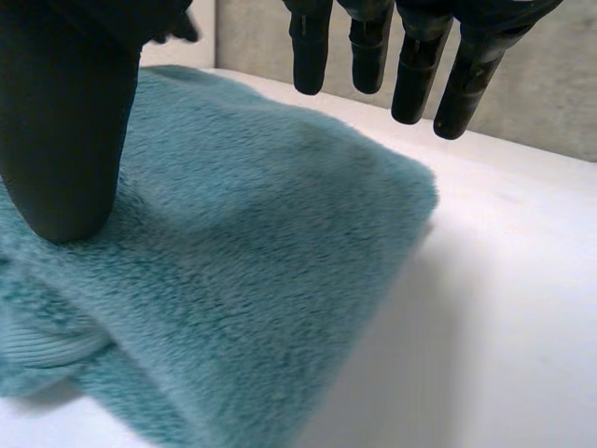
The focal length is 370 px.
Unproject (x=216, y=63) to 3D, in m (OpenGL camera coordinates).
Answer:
(-0.178, 0.357, -0.831)

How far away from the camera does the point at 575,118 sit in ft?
1.51

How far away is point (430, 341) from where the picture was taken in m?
0.21

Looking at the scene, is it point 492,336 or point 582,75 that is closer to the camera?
point 492,336

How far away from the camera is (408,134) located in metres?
0.50

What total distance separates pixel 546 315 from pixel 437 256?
76mm

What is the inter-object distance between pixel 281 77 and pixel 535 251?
592 mm

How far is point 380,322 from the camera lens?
8.54 inches

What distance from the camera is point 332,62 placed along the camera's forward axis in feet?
2.15

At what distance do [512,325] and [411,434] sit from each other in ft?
0.33

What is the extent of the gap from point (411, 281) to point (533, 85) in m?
0.39

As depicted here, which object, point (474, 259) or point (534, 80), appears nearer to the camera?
point (474, 259)

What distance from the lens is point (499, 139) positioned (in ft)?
1.65

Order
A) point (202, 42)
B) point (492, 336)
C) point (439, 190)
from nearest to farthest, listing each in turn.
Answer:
point (492, 336) → point (439, 190) → point (202, 42)

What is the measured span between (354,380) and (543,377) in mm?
102

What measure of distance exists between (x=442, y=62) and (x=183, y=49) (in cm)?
51.3

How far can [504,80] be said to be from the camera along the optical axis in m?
0.50

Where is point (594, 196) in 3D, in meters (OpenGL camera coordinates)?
(0.308, 0.025, -0.374)

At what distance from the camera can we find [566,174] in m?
0.42

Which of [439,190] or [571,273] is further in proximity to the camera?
[439,190]

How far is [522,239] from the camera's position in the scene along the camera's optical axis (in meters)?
0.30

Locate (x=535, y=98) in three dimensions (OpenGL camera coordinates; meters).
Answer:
(0.317, 0.162, -0.480)

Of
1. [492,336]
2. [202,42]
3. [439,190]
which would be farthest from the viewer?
[202,42]
